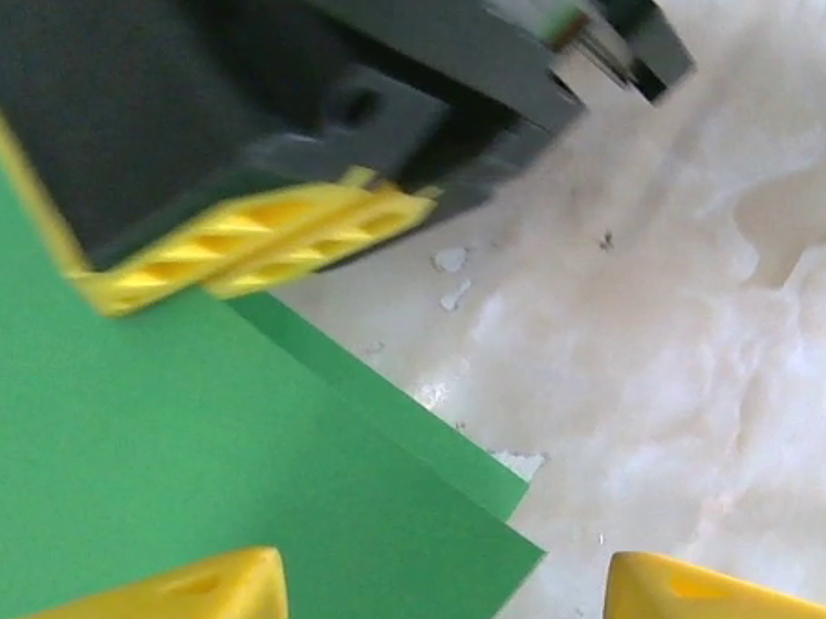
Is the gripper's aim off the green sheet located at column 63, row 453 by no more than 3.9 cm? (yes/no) no
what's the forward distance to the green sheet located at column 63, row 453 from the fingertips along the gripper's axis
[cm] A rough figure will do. approx. 4 cm
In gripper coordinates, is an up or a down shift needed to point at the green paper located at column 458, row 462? down
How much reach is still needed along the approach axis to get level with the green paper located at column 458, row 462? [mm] approx. 67 mm
